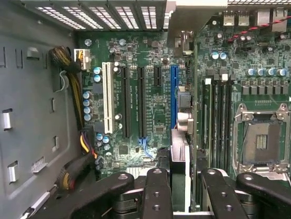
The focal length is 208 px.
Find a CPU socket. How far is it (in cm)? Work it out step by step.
Pixel: (262, 142)
Edge pixels: (261, 110), (261, 171)
Apparent size = 171 - 110 = 61 px
Physical size ≈ 8.1 cm
Distance from the camera = focal length · physical size / apparent size = 208 · 8.1 / 61 = 27.6 cm
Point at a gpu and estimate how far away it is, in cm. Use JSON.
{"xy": [179, 148], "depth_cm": 13.4}
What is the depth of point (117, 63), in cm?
24.5
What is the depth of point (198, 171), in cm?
11.7
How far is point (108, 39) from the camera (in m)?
0.252
